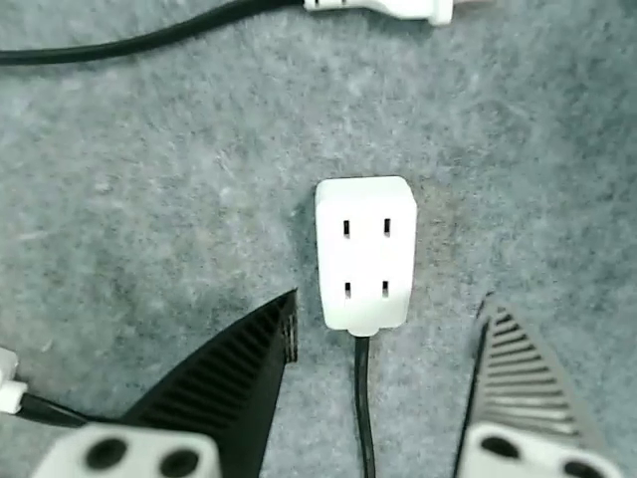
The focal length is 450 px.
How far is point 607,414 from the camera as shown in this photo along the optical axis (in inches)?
7.38

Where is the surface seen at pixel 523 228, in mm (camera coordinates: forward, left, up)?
(152, -70, 4)

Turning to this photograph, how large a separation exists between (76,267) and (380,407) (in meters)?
0.13

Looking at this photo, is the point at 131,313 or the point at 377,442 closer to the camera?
the point at 131,313

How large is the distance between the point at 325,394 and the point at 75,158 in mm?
127

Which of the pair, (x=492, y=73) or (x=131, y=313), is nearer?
(x=492, y=73)

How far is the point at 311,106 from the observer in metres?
0.14

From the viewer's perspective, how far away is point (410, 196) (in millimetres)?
130

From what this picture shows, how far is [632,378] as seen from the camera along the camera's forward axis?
17.9cm

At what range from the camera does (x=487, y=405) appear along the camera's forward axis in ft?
0.27

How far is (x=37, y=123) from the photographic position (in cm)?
13.9

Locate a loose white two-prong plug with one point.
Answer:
(382,9)

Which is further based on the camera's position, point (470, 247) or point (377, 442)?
point (377, 442)

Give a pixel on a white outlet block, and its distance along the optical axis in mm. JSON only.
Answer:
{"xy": [366, 254], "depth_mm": 134}

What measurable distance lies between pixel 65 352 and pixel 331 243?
12.0 centimetres

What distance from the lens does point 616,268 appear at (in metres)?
0.16

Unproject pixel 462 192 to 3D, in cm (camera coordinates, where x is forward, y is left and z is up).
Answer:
(14.7, -4.8, 1.5)

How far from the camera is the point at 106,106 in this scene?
13.7 cm
